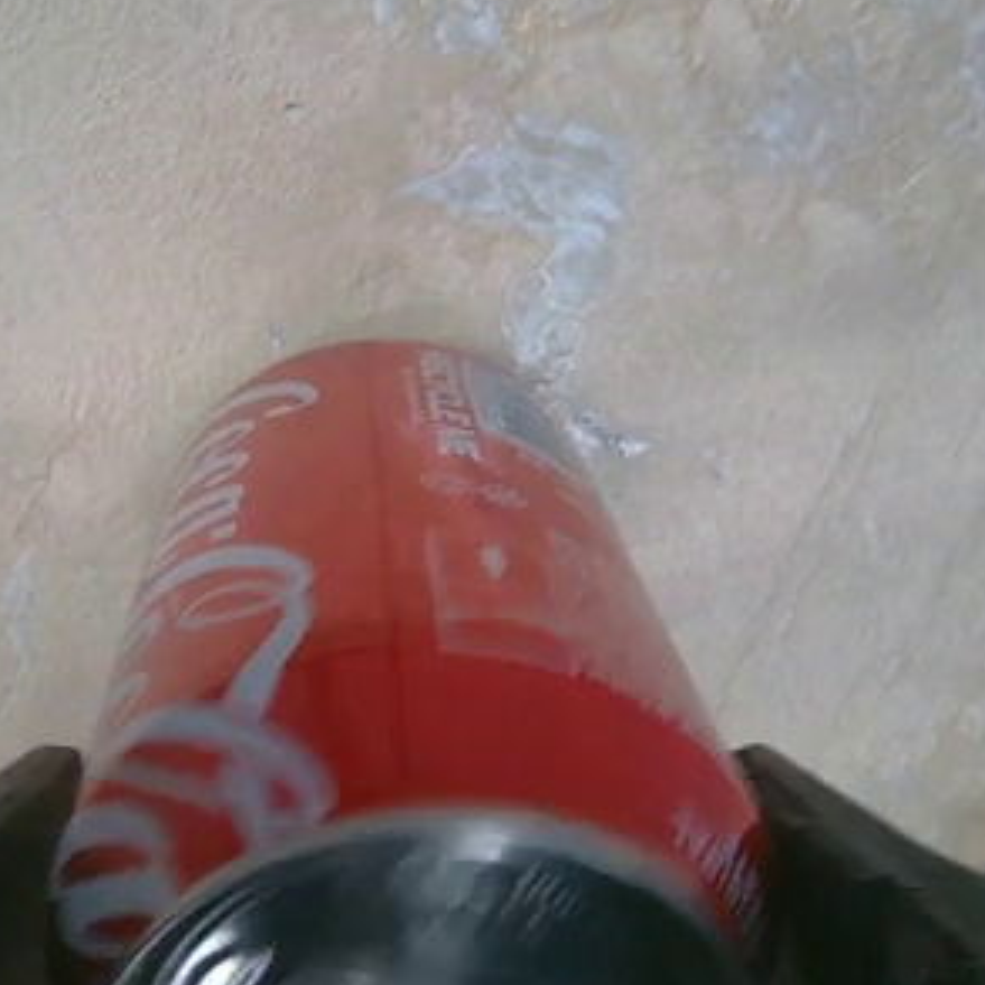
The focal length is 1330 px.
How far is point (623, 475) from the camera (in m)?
0.209
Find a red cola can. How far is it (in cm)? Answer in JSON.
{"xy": [405, 895], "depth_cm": 10.0}
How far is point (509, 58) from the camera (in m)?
0.181
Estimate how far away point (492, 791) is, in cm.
10.0
